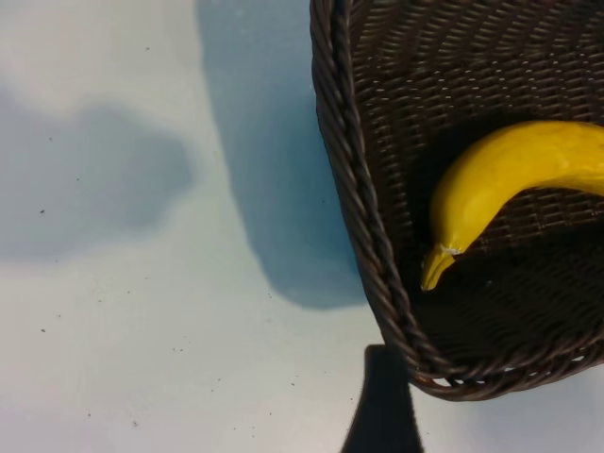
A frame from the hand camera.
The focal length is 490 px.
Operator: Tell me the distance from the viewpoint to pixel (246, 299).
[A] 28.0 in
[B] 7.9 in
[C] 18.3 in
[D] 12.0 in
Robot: [D]
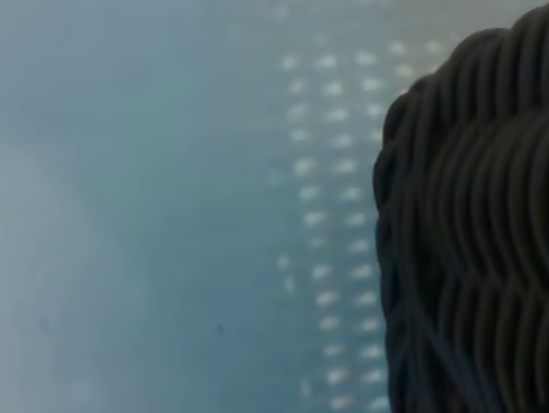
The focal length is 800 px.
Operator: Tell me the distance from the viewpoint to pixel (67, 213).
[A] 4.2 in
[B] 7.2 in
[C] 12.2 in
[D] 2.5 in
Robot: [B]
